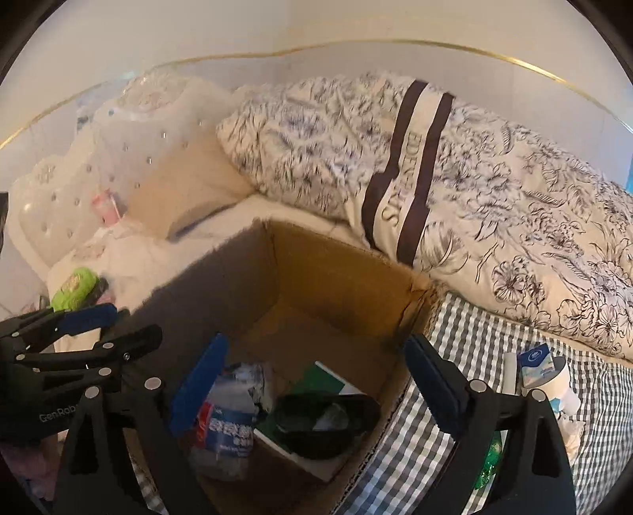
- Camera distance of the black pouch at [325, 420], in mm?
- 156 mm
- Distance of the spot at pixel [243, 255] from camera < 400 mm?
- yes
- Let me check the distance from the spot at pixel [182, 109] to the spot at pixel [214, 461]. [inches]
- 46.0 in
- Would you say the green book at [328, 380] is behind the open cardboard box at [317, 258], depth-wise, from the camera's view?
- no
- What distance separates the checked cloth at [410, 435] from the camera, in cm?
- 21.3 cm
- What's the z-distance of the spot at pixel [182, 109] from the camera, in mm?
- 782 mm
